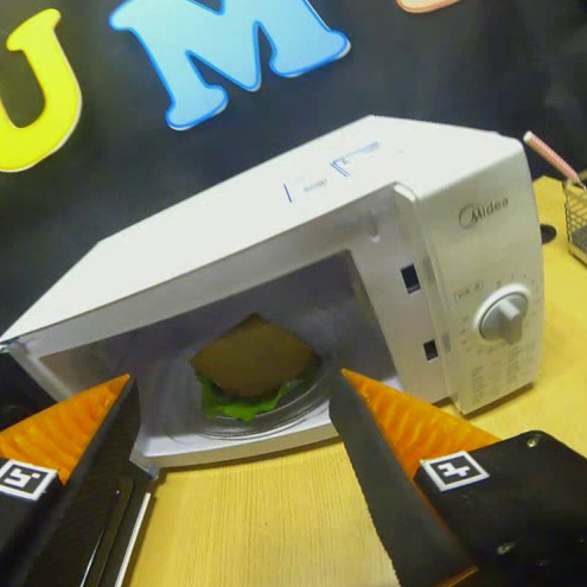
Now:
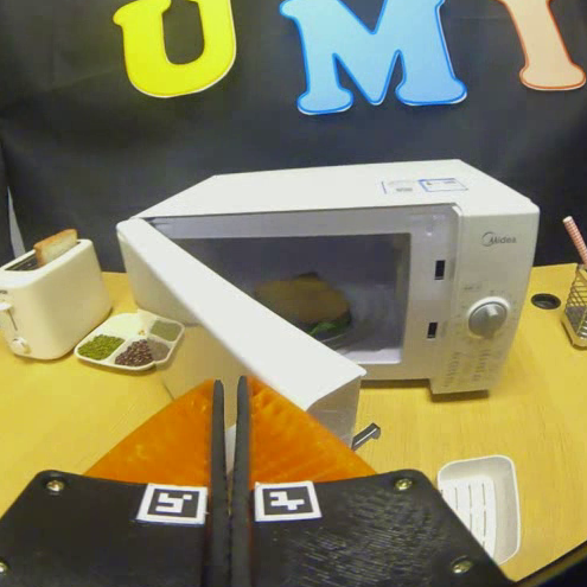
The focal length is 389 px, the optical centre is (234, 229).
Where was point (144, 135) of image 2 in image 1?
[24, 216]
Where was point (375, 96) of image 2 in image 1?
[250, 81]
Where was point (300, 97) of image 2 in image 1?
[168, 113]
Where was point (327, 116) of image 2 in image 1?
[206, 124]
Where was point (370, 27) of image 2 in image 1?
[216, 8]
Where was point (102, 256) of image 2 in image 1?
hidden
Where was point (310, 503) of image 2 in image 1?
on the gripper
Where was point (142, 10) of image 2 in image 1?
out of view
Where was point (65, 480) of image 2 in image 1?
on the gripper
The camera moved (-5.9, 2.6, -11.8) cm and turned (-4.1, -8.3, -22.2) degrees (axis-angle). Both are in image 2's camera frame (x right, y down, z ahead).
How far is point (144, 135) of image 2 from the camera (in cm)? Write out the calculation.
In image 1: (24, 216)
Lens distortion: too large to triangulate
Depth by eye ≈ 86.4 cm
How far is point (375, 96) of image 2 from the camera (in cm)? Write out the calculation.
In image 1: (250, 81)
Lens distortion: too large to triangulate
Depth by eye ≈ 67.3 cm
